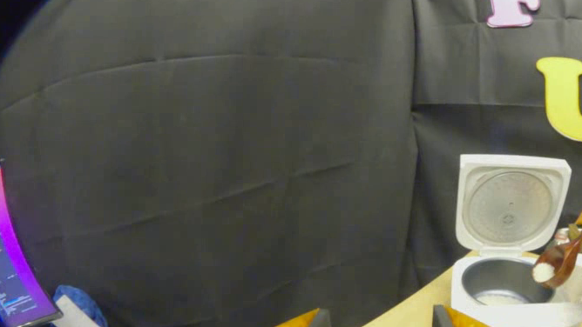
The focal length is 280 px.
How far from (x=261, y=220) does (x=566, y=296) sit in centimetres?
83.0

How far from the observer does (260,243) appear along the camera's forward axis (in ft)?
2.720

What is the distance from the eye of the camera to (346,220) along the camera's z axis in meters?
0.997

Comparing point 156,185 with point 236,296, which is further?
point 236,296

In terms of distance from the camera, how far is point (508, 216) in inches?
18.95

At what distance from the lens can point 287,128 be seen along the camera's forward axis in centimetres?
85.5

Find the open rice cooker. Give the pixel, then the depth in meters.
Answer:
(513,285), 0.441 meters

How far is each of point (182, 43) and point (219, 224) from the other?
22.73 inches

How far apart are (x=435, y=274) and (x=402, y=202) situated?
467 mm

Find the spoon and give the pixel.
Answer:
(555,265)

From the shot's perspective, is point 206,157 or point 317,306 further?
point 317,306

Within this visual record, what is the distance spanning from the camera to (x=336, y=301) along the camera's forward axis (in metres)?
0.991

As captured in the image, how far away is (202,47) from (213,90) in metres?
0.147

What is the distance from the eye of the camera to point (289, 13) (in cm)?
80.3

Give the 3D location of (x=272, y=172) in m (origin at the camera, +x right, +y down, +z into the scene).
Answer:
(-0.058, 0.030, 0.841)

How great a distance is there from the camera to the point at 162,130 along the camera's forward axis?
666 millimetres

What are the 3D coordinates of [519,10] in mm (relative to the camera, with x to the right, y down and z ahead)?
(803, -766, 662)

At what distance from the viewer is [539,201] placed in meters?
0.426

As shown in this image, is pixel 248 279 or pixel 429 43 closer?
pixel 248 279
